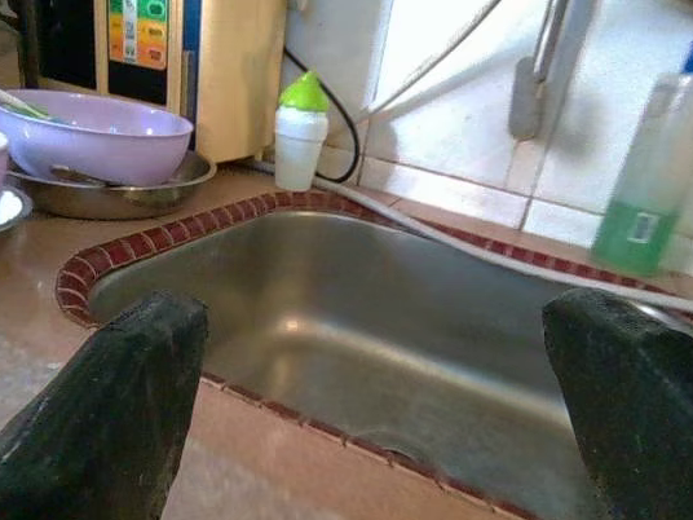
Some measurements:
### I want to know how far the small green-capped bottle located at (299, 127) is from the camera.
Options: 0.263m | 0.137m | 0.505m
0.505m

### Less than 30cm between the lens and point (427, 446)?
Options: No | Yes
No

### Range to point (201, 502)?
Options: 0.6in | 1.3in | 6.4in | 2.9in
6.4in

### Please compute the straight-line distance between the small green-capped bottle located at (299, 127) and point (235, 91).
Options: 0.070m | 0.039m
0.070m

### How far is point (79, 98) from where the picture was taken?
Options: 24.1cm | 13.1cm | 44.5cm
44.5cm

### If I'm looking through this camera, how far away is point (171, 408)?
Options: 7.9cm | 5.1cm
7.9cm

